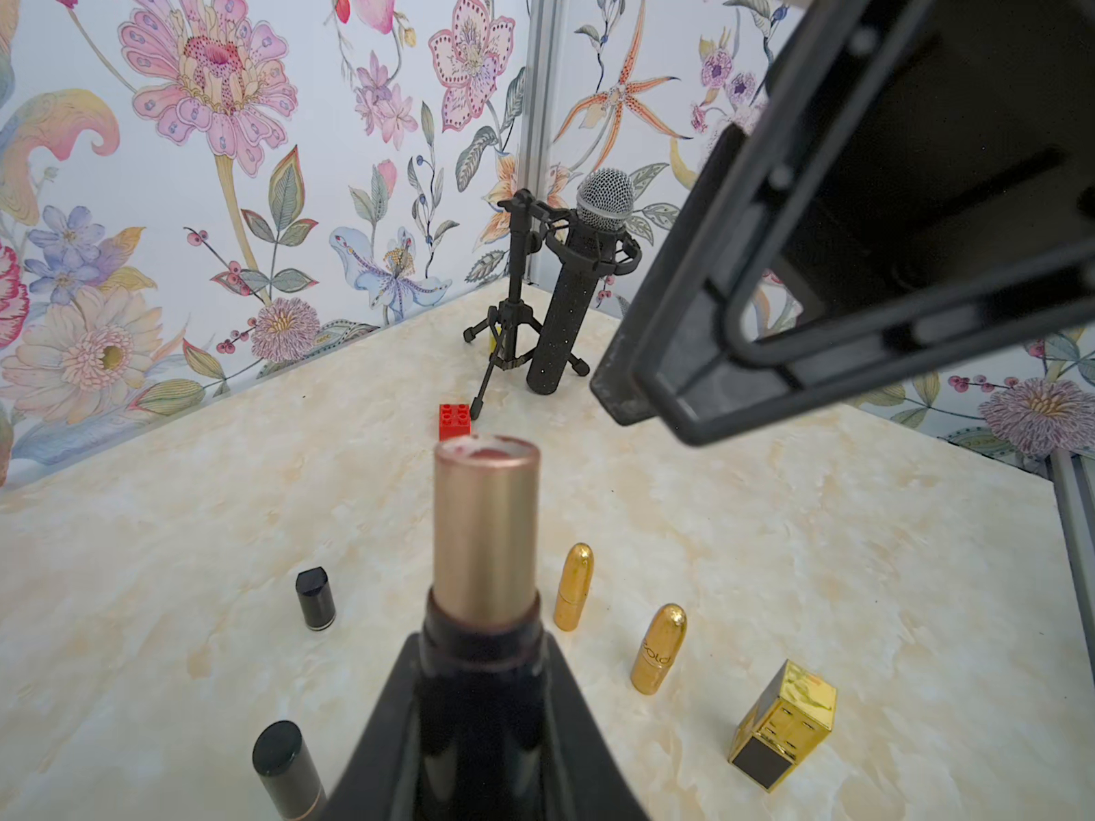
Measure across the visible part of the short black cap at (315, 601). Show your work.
Physical size ≈ 4.3 cm
Edges: (308, 570), (322, 629)
Size in the image = √((322 - 308)² + (629 - 570)²) = 61 px
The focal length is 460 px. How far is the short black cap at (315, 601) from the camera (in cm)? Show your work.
Distance from the camera = focal length × physical size / size in the image = 460 × 4.3 / 61 = 32.4 cm
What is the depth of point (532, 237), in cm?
48.7
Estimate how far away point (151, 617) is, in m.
0.32
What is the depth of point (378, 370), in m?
0.57
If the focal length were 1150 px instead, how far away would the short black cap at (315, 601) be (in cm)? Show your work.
Distance from the camera = focal length × physical size / size in the image = 1150 × 4.3 / 61 = 81.1 cm
